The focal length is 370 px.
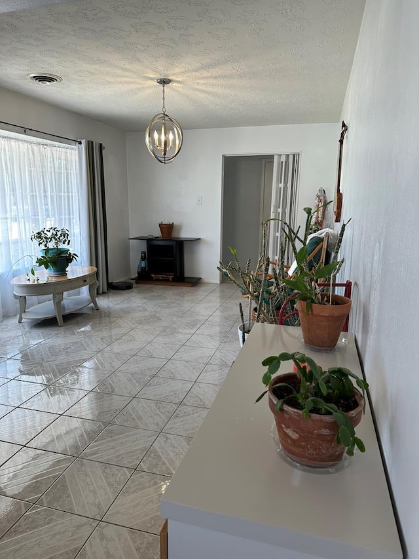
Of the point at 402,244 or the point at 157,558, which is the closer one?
the point at 402,244

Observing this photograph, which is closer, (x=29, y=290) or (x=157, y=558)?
(x=157, y=558)

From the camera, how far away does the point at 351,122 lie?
8.50 ft

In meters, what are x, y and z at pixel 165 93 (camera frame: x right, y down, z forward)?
(-0.44, -1.89, 3.74)

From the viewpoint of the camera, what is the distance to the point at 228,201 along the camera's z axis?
22.0 ft

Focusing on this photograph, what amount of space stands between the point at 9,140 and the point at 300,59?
9.86 ft

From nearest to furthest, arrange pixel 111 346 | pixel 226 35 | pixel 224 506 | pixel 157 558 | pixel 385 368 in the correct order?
pixel 224 506 < pixel 385 368 < pixel 157 558 < pixel 226 35 < pixel 111 346

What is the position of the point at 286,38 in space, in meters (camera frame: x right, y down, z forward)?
(0.51, -1.60, 2.44)

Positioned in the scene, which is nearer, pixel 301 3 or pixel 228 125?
pixel 301 3

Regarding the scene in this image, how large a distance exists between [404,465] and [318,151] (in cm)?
520

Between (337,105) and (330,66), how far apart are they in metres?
1.32

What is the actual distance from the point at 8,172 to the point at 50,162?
2.14 feet

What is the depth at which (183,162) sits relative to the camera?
5816mm

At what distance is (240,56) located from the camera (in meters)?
2.73

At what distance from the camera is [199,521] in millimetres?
650

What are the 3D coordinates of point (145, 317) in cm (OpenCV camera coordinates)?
(-73, 43, 418)

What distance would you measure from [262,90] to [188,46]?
124cm

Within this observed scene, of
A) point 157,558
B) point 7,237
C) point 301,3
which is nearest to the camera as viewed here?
point 157,558

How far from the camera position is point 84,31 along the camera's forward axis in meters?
2.37

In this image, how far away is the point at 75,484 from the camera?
5.47ft

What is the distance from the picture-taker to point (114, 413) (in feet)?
7.35

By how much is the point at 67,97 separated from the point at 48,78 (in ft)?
2.24

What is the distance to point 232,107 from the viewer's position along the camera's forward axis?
432 cm
